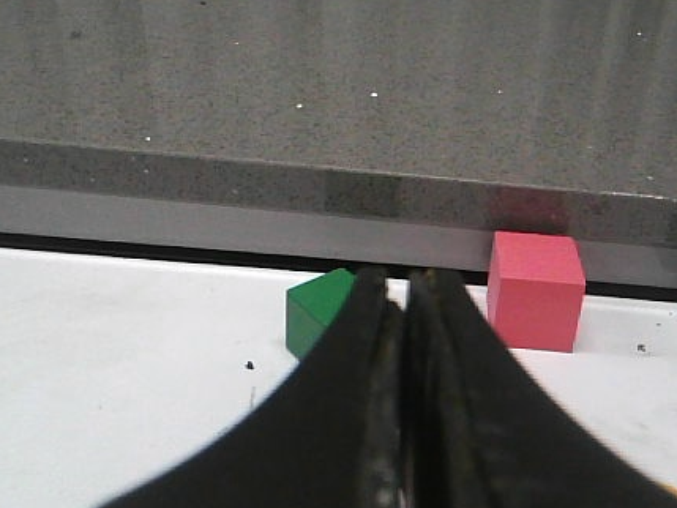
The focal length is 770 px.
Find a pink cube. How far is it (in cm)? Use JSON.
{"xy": [535, 270], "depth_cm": 53.7}
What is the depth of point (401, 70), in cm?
77.6
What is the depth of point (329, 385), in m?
0.081
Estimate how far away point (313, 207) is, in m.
0.593
